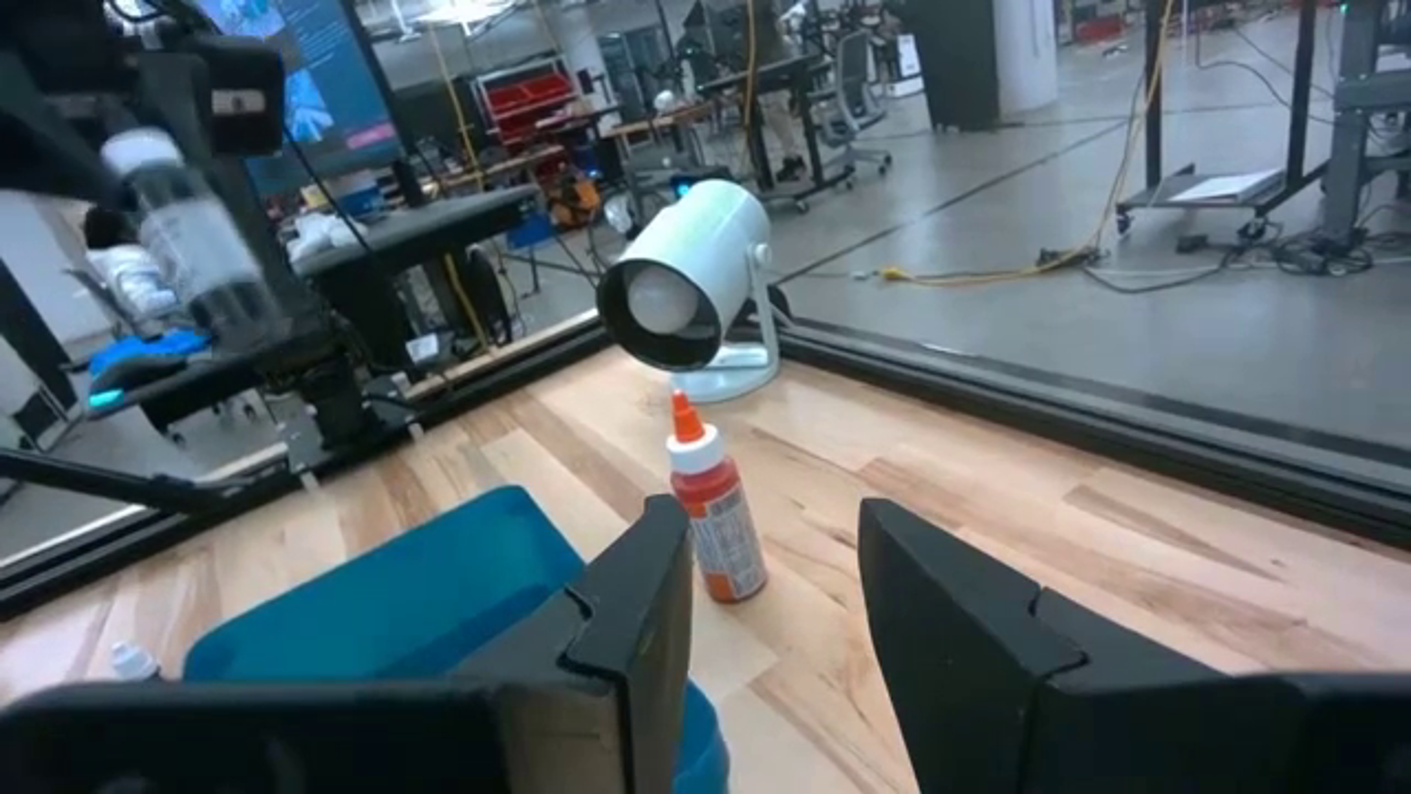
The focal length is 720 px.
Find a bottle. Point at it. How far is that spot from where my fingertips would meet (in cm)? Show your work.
Where the fingertips would meet: at (777, 523), depth ≈ 10.9 cm
Bottle: at (188, 232), depth ≈ 30.3 cm
Forward = object depth − fingertip depth = 30.3 − 10.9 = 19.4 cm
Right of the fingertips ≈ -23.2 cm
Down from the fingertips ≈ -9.1 cm
Total distance = √(forward² + right² + down²) = √(19.4² + (-23.2)² + (-9.1)²) = 31.6 cm
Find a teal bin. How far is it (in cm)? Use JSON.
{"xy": [400, 614], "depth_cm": 42.3}
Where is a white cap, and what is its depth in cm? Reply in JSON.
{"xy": [139, 146], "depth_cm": 30.8}
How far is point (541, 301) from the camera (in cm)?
394.3
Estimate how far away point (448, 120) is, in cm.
378.5
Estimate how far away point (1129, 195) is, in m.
3.214
